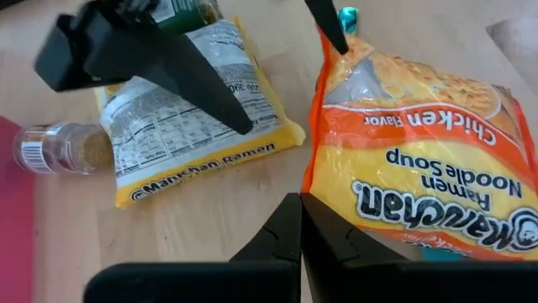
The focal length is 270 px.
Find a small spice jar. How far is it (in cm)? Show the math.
Location: (61, 147)
Opposite edges: (62, 123), (62, 172)
Apparent size = 172 − 123 = 49 px
True size ≈ 3.7 cm
Depth = focal length × true size ÷ apparent size = 270 × 3.7 ÷ 49 = 20.4 cm
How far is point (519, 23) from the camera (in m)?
0.198
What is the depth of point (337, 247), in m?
0.064
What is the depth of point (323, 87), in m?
0.137
